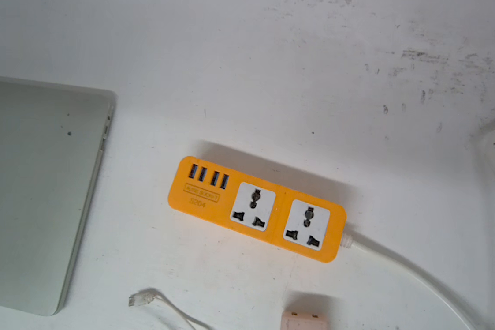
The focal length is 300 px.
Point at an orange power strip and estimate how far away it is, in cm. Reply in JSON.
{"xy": [264, 210], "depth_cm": 26.2}
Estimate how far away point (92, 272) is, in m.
0.294
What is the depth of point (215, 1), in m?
0.342
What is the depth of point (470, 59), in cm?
30.7
